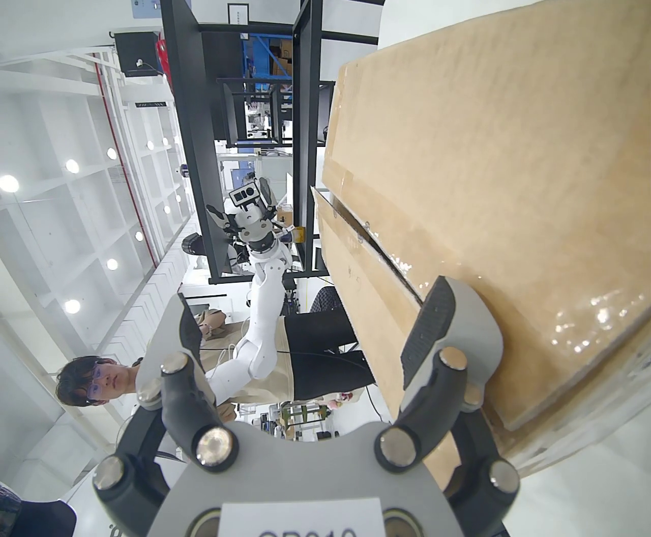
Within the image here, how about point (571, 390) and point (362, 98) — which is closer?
point (571, 390)

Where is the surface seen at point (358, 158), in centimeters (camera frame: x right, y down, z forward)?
(3.4, -9.1, 21.2)

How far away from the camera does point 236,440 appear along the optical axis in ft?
0.184

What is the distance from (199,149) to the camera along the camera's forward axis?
0.694 metres

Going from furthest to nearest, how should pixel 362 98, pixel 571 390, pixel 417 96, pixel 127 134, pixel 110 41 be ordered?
pixel 127 134 → pixel 110 41 → pixel 362 98 → pixel 417 96 → pixel 571 390

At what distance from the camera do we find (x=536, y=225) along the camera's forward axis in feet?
0.246

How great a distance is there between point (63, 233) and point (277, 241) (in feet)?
14.335

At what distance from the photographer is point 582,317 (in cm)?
6.3

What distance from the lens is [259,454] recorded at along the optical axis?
0.180ft

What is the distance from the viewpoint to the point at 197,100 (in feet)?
2.321

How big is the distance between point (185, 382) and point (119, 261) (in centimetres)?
549.0

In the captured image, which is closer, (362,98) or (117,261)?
(362,98)

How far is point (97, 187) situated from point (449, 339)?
553.3 cm

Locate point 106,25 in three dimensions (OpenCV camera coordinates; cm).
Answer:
(-259.6, -294.9, 266.7)

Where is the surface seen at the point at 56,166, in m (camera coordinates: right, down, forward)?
(-3.664, -1.386, 3.216)

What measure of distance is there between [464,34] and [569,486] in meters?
0.369

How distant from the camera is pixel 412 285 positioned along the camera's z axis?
0.459ft

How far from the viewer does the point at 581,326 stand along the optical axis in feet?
0.206

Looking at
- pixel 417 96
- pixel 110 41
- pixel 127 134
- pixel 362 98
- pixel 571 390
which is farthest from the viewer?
pixel 127 134

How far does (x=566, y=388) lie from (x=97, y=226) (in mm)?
5357

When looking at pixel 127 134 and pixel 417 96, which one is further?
pixel 127 134

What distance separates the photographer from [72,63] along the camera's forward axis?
10.748 feet

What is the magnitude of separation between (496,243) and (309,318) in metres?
0.845
